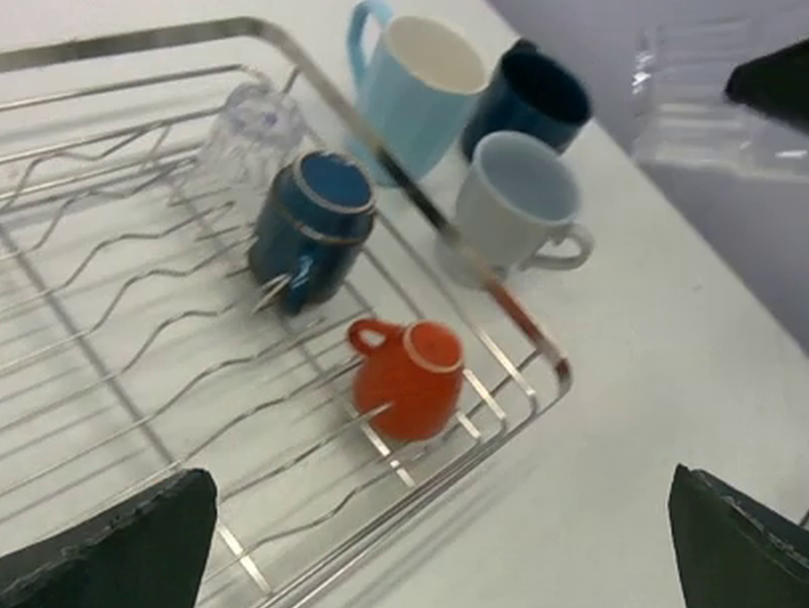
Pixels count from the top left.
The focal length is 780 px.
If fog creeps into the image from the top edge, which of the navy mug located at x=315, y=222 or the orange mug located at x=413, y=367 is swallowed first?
the navy mug
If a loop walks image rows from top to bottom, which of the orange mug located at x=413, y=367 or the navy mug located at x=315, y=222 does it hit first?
the navy mug
